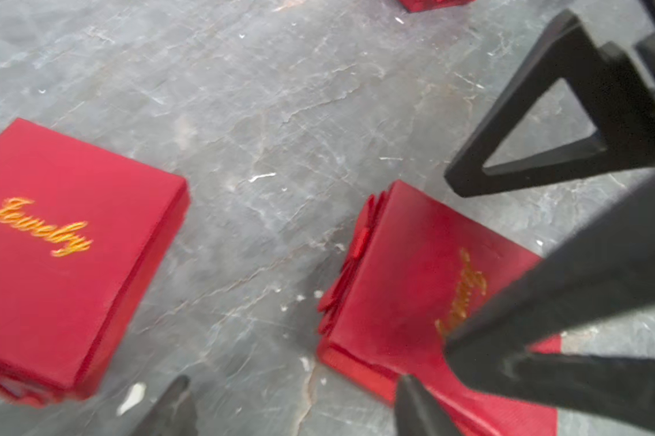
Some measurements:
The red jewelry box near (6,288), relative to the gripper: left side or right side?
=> Aligning the TCP with the red jewelry box near (6,288) requires a shift to the left.
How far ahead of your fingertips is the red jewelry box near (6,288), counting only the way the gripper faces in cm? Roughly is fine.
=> The along-axis distance from the fingertips to the red jewelry box near (6,288) works out to 4 cm.
